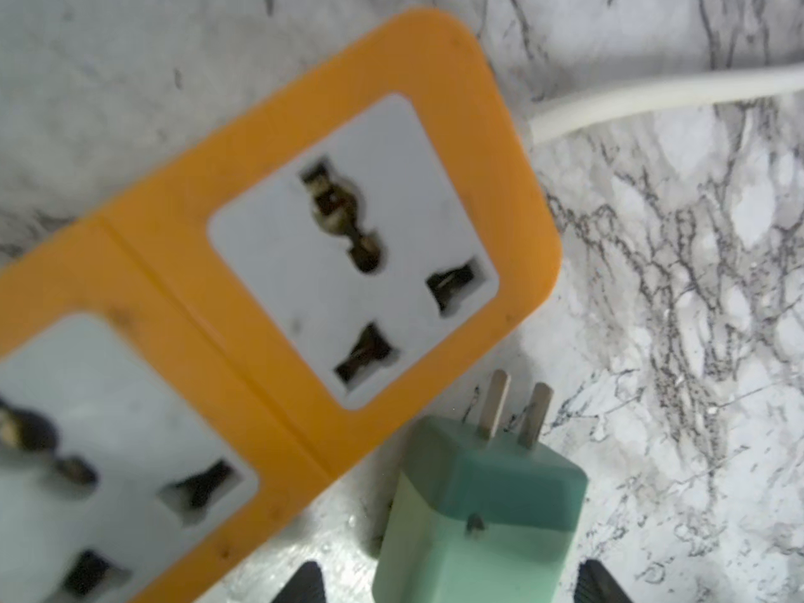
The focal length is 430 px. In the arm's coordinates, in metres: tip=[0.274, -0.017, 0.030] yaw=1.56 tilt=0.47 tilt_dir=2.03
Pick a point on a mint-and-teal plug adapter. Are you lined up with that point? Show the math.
Mint-and-teal plug adapter: pixel (478, 547)
Where the gripper would land: (442, 581)
Gap right in the image ≈ 0.007 m
Gap up in the image ≈ 0.009 m
Image right, in the arm's axes = (cos(yaw), sin(yaw)) = (cos(1.56), sin(1.56)) = (0.011, 1.000)
Image up, in the arm's axes = (-sin(yaw), cos(yaw)) = (-1.000, 0.011)
Move = gap right · image right + gap up · image up = 0.007 · (0.011, 1.000) + 0.009 · (-1.000, 0.011) = (-0.009, 0.007) m
Target = tip + move = (0.274, -0.017) + (-0.009, 0.007) = (0.265, -0.010) m
Length of the move = √((-0.009)² + 0.007²) = 0.011 m
Lined up (within 0.02 m)? 0.011 < 0.02, so yes
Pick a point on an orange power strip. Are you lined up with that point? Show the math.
Orange power strip: pixel (189, 322)
Where the gripper would land: (442, 581)
Gap right in the image ≈ -0.040 m
Gap up in the image ≈ 0.061 m
Image right, in the arm's axes = (cos(yaw), sin(yaw)) = (cos(1.56), sin(1.56)) = (0.011, 1.000)
Image up, in the arm's axes = (-sin(yaw), cos(yaw)) = (-1.000, 0.011)
Move = gap right · image right + gap up · image up = -0.040 · (0.011, 1.000) + 0.061 · (-1.000, 0.011) = (-0.061, -0.039) m
Target = tip + move = (0.274, -0.017) + (-0.061, -0.039) = (0.213, -0.056) m
Length of the move = √((-0.061)² + (-0.039)²) = 0.072 m
Lined up (within 0.02 m)? 0.072 ≥ 0.02, so no
